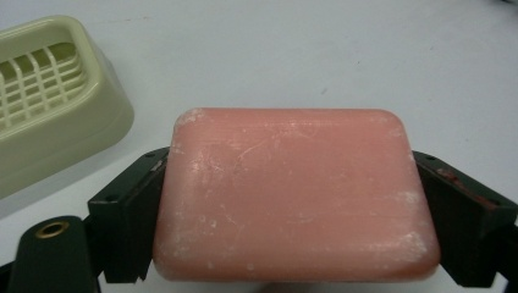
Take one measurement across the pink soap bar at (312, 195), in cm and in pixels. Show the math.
Physical size ≈ 6.8 cm
Edge pixels: (163, 194), (424, 196)
Size in pixels = √((424 - 163)² + (196 - 194)²) = 261 px
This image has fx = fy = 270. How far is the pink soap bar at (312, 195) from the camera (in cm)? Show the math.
Depth = focal length · physical size / size in pixels = 270 · 6.8 / 261 = 7.0 cm
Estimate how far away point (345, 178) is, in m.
0.068
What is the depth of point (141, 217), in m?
0.066
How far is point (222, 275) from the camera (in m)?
0.061
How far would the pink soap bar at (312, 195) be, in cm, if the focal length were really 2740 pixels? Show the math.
Depth = focal length · physical size / size in pixels = 2740 · 6.8 / 261 = 71.4 cm
